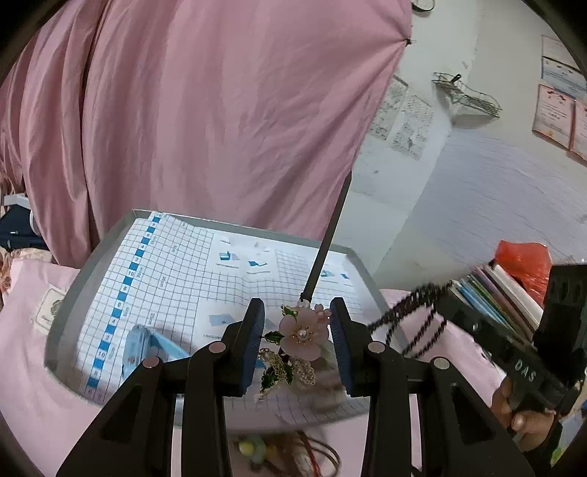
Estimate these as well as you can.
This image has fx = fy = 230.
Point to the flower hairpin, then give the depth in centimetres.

(299, 332), 10.2 cm

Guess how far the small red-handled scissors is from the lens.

I'd need a view that shows the small red-handled scissors, and this one doesn't.

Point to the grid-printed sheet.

(176, 272)

